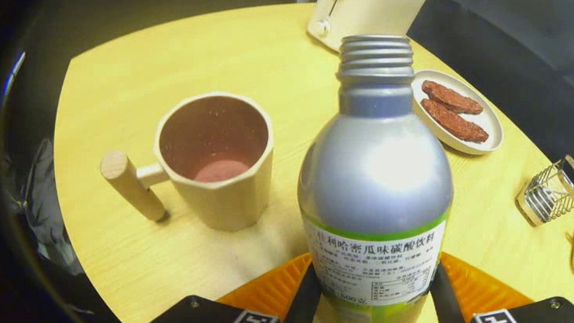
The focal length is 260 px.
**How much distance separates the camera from the point at (x=302, y=291), in cm?**
about 10.5 centimetres

**the depth at the point at (x=357, y=308), in cm?**
about 10.1 centimetres

**Is the point at (x=176, y=68) more distant from the camera than 20 centimetres? (yes/no)**
yes

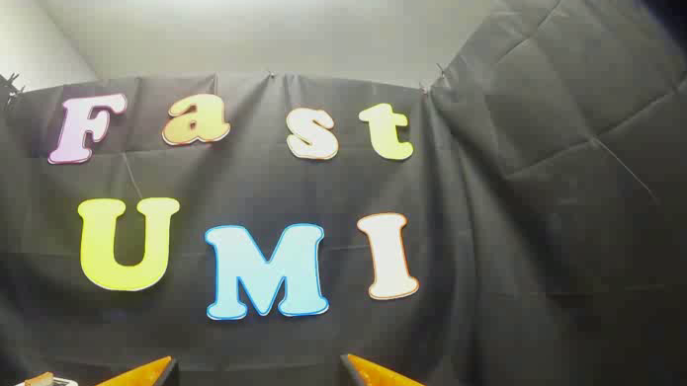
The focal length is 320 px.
**How much distance separates the camera from the point at (x=144, y=22), in cm?**
about 191.2 centimetres

**the depth at the point at (x=102, y=162), in cm?**
about 82.4 centimetres

**Is the point at (x=52, y=98) more distant from the camera than 40 centimetres? (yes/no)**
yes

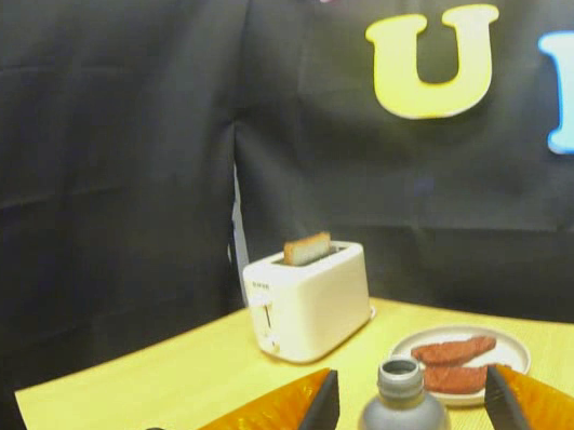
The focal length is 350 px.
**How much distance separates the camera from the point at (x=253, y=48), in cm?**
about 110.1 centimetres

**the depth at the point at (x=294, y=350), in cm?**
about 49.8 centimetres

**Is the point at (x=255, y=418) more distant from the camera than 25 centimetres? (yes/no)**
no

